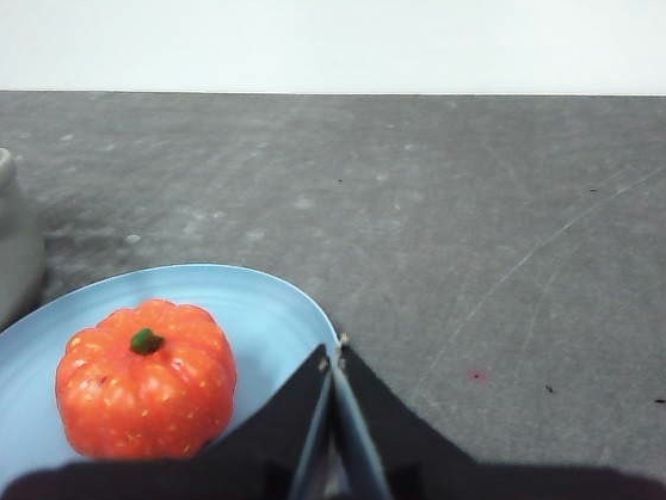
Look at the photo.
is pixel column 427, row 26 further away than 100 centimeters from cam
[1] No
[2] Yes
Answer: 1
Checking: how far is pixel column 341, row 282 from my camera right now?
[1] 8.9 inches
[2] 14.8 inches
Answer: 2
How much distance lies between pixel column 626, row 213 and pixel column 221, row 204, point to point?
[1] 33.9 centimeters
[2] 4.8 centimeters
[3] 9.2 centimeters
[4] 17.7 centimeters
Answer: 1
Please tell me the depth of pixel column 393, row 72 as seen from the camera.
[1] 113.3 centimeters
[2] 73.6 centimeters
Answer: 2
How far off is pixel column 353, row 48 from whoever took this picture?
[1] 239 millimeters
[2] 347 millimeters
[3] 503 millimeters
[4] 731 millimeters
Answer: 4
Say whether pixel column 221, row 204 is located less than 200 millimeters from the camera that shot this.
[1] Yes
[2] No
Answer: 2
